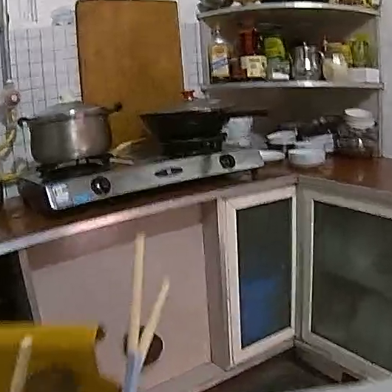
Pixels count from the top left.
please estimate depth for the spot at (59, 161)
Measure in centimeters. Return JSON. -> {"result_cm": 127.4}
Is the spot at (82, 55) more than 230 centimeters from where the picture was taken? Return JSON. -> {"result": false}
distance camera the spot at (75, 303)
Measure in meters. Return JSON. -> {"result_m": 1.162}
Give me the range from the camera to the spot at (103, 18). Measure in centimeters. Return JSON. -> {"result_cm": 163.0}
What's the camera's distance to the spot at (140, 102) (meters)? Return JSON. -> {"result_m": 1.759}
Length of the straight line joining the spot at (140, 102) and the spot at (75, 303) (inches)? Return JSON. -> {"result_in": 35.0}
